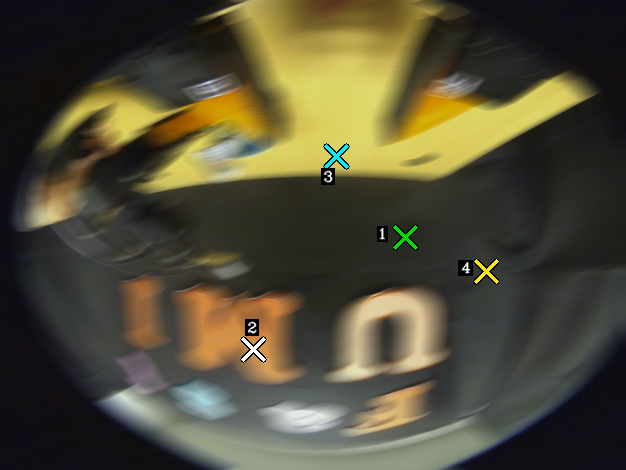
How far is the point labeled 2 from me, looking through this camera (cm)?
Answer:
around 49.8 cm
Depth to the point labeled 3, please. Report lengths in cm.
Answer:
around 51.6 cm
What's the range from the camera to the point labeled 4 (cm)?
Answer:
around 41.1 cm
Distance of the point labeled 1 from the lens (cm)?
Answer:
around 50.5 cm
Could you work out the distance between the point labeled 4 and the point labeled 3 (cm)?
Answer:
around 54.9 cm
